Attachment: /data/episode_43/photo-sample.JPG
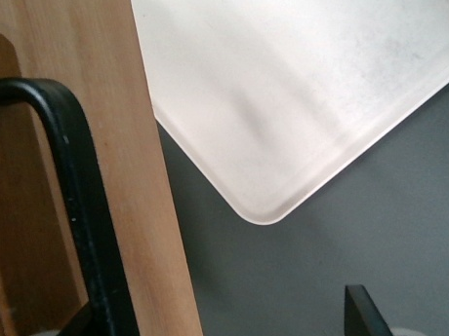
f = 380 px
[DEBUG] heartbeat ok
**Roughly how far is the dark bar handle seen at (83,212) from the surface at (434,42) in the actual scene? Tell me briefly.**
That's roughly 11.5in.

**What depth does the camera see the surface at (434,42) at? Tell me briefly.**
It's about 11.2in away.

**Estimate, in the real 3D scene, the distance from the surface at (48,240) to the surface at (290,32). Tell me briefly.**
About 10.4in.

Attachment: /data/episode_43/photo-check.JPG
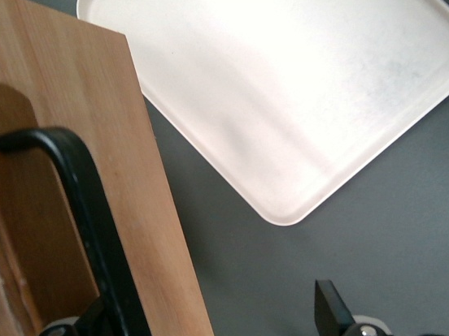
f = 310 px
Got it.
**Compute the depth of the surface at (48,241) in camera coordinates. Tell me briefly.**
Depth: 5.3in.

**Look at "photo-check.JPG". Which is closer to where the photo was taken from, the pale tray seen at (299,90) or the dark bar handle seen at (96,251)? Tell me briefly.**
The dark bar handle is nearer.

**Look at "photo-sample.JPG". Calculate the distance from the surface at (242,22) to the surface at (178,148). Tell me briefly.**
Just about 5.6in.

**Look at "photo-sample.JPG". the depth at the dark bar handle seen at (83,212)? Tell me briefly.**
4.5in.

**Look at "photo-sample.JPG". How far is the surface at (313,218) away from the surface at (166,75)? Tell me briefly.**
It's about 8.1in.

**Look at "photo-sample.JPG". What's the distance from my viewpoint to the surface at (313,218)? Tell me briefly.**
It's roughly 14.1in from the lens.

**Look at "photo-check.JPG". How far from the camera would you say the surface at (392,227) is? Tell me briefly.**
12.8in from the camera.

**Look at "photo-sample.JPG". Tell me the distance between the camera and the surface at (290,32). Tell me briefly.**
It's 12.9in away.

